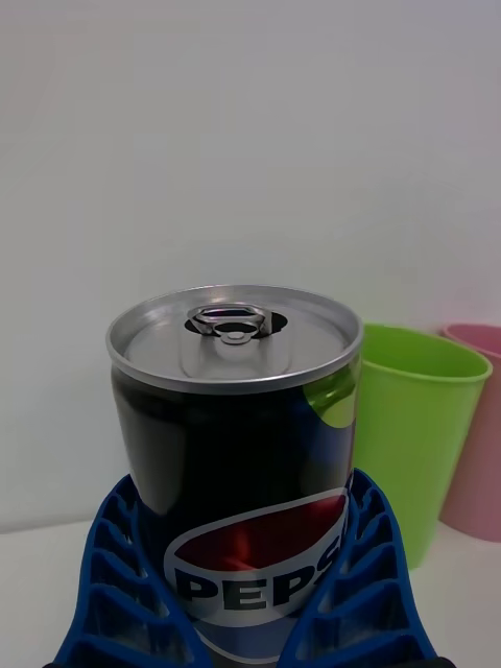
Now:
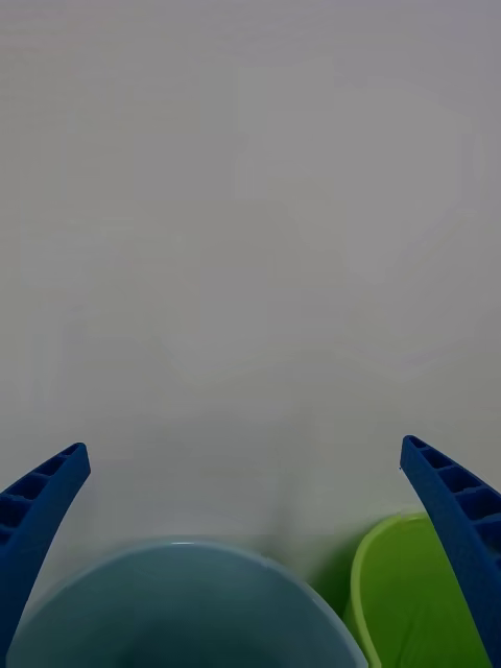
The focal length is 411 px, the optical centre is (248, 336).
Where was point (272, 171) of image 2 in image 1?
[269, 119]
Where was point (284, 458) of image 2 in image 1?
[283, 277]
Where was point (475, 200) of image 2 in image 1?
[368, 135]
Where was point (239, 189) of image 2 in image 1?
[255, 127]
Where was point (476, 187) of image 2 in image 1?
[368, 128]
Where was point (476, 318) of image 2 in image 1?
[377, 199]
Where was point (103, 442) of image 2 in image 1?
[193, 258]
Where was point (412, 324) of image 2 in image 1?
[343, 200]
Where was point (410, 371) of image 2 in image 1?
[345, 227]
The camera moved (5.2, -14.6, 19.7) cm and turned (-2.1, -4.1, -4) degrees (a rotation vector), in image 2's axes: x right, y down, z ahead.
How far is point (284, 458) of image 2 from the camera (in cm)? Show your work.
Match in image 1: (283, 277)
Lens distortion: small
Without the rotation = (283, 277) rotated by (2.1, 4.1, 4) degrees = (318, 265)
Shift in y = 265 - 458 = -193 px
Pixels from centre = 265 - 336 = -71 px
Depth = (focal length · move down - pixels from centre · move ahead) / shift = (411 · (-14.6) - (-71) · 19.7) / (-193) = (-6000.6 - (-1398.7)) / (-193) = -4601.9 / (-193) = 23.8 cm
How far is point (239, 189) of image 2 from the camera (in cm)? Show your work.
Match in image 1: (255, 127)
Lens distortion: small
Without the rotation = (255, 127) rotated by (2.1, 4.1, 4) degrees = (300, 109)
Shift in y = 109 - 189 = -80 px
Pixels from centre = 109 - 336 = -227 px
Depth = (focal length · move down - pixels from centre · move ahead) / shift = (411 · (-14.6) - (-227) · 19.7) / (-80) = (-6000.6 - (-4471.9)) / (-80) = -1528.7 / (-80) = 19.1 cm
